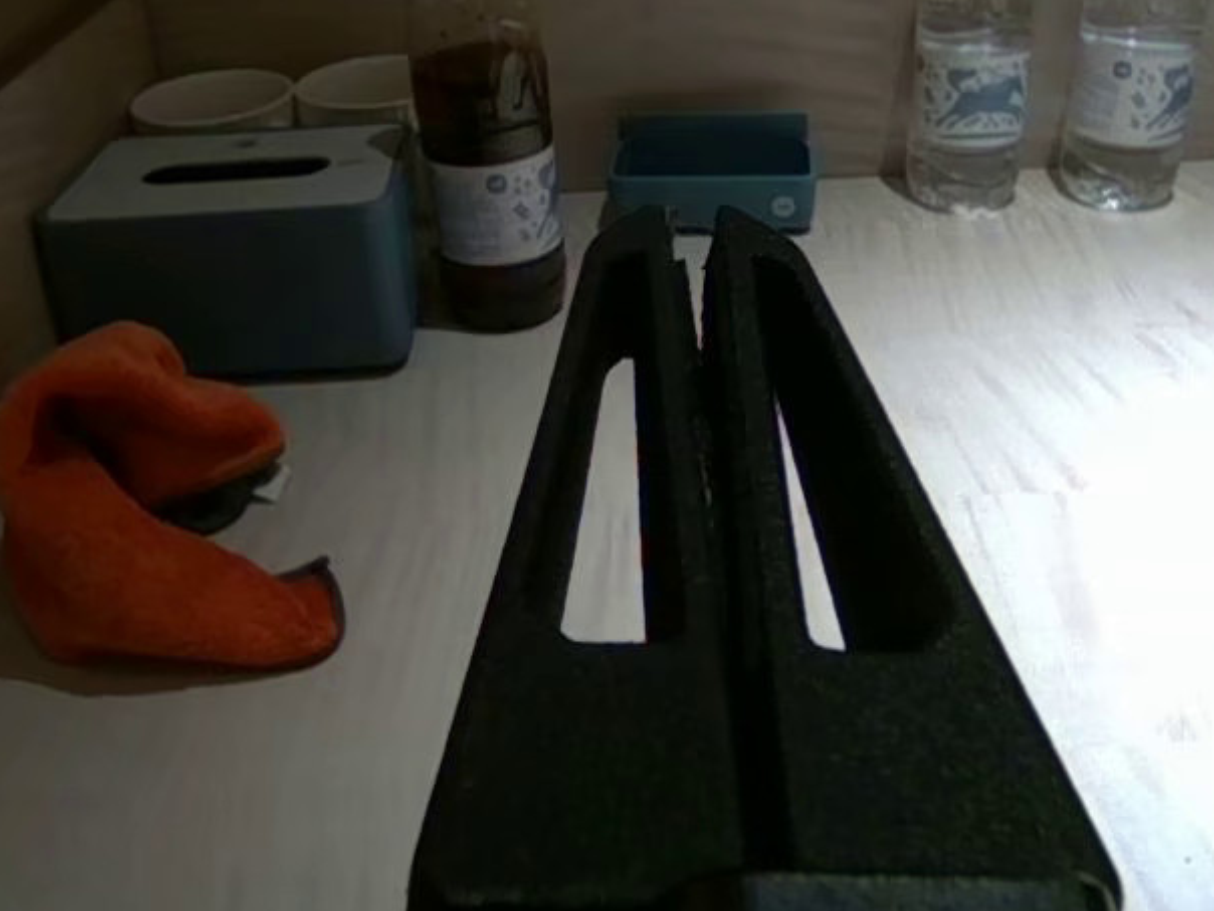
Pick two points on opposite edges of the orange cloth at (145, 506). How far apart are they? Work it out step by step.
True size ≈ 12.2 cm
Opposite edges: (87, 334), (198, 660)
Apparent size = √((198 - 87)² + (660 - 334)²) = 344 px
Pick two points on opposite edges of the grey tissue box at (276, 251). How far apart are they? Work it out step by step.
True size ≈ 16.8 cm
Opposite edges: (41, 264), (410, 245)
Apparent size = √((410 - 41)² + (264 - 245)²) = 369 px
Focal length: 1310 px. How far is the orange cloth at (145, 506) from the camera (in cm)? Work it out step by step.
Distance = focal length · true size / apparent size = 1310 · 12.2 / 344 = 46.5 cm
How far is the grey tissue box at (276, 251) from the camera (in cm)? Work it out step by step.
Distance = focal length · true size / apparent size = 1310 · 16.8 / 369 = 59.6 cm
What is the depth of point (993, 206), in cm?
75.6
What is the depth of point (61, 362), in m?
0.46
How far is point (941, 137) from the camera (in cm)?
73.8
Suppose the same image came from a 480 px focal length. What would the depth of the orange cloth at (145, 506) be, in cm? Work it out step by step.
Distance = focal length · true size / apparent size = 480 · 12.2 / 344 = 17.0 cm
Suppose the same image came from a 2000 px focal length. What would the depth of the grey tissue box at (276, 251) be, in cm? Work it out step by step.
Distance = focal length · true size / apparent size = 2000 · 16.8 / 369 = 91.1 cm
